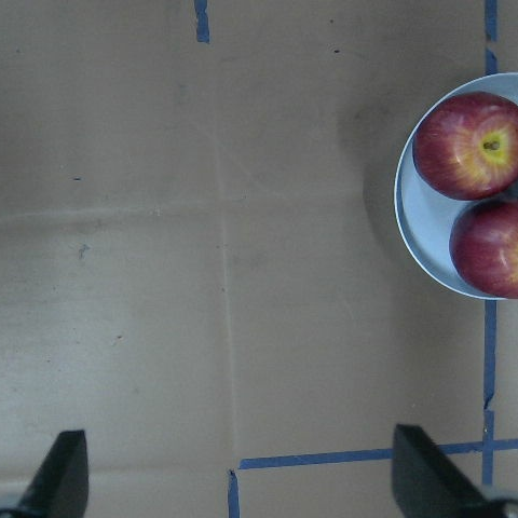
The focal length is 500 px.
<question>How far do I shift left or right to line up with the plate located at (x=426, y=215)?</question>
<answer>right: 7.0 inches</answer>
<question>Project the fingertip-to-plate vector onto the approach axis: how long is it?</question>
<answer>10.6 inches</answer>
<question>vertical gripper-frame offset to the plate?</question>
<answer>up: 2.6 inches</answer>
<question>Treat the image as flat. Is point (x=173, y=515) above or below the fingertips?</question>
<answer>below</answer>
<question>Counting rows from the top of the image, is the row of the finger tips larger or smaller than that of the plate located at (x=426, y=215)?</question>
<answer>larger</answer>
